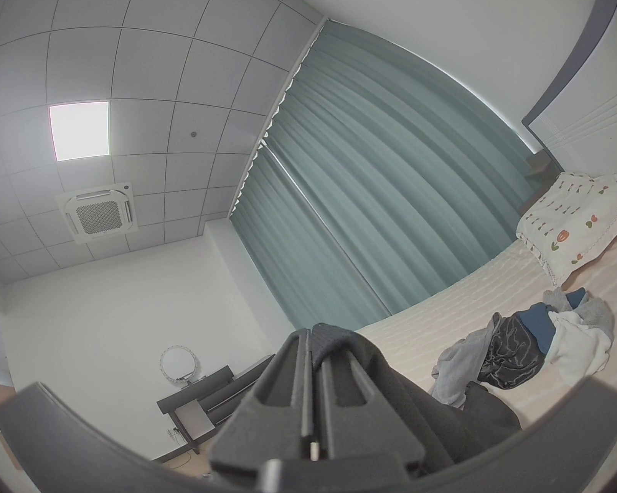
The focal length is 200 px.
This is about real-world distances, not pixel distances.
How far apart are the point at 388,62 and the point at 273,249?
2477mm

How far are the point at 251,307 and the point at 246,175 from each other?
6.416 ft

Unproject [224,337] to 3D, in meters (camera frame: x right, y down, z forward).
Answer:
(-1.223, 1.352, 2.682)

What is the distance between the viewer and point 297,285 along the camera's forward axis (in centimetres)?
258.7

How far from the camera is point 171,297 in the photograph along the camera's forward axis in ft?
8.459

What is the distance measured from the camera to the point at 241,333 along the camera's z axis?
2.837 m

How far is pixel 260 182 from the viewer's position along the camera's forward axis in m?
2.595

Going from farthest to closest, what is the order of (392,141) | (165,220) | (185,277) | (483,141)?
(185,277) → (165,220) → (392,141) → (483,141)

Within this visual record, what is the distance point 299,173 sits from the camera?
81.89 inches

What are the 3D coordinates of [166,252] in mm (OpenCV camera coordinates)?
(-2355, 136, 2884)

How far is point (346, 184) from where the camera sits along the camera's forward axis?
1.748m

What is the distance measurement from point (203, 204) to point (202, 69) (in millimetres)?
1932

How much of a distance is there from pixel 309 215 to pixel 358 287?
92.0cm

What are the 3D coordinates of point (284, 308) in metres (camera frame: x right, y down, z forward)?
(-0.366, 0.939, 2.958)

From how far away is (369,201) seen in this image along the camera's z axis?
1650mm

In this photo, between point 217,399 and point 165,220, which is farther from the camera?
point 165,220

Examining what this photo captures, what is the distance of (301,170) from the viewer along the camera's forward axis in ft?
6.768

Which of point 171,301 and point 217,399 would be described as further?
point 171,301

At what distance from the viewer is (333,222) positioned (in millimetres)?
1955

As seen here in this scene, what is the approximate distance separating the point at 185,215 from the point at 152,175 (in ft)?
3.217

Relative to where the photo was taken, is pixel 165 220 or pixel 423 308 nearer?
pixel 423 308

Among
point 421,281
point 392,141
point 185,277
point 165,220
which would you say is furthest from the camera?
point 185,277

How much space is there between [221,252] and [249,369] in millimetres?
1767
